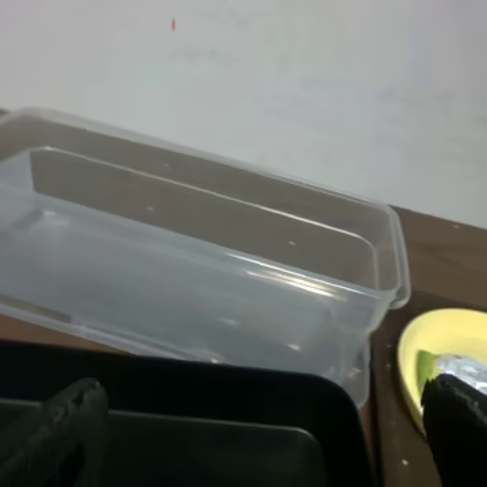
Q: I'd like to know the vertical offset, gripper frame, from my fingers' line to the black tray at x=219, y=425.
A) 0.148 m down B) 0.148 m up
A: A)
Q: Which way should the end effector shift to line up with the black tray at x=219, y=425, left or right?
A) right B) left
A: B)
Q: In this picture, how far from the camera is the black tray at x=219, y=425?
A) 0.102 m B) 0.166 m C) 0.063 m D) 0.271 m
A: D)
